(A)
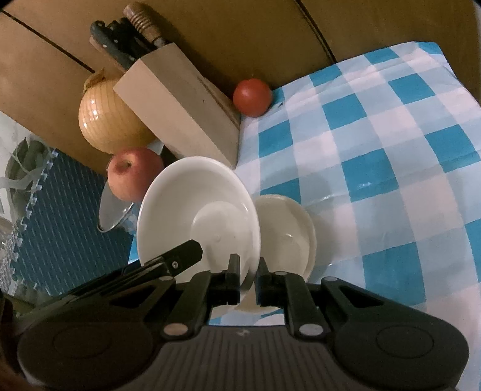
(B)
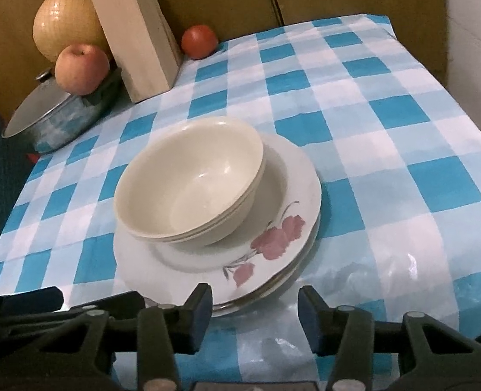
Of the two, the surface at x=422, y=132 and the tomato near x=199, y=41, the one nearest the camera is the surface at x=422, y=132.
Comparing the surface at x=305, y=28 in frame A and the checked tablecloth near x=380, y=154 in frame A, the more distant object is the surface at x=305, y=28 in frame A.
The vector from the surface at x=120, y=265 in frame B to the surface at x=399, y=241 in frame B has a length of 219 mm.
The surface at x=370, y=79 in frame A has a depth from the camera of 274 mm.
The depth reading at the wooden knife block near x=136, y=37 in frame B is 447 mm.
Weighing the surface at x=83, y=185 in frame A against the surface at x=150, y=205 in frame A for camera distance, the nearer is the surface at x=150, y=205 in frame A.
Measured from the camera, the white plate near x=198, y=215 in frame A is 188 mm away.
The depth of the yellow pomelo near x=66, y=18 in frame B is 413 mm.
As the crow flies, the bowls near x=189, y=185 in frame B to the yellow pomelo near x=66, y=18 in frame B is 401 mm.
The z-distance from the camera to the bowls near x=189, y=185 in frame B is 267 mm.
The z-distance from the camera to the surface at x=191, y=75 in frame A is 326 mm.
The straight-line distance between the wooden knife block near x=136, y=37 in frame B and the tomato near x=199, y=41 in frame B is 127 mm.
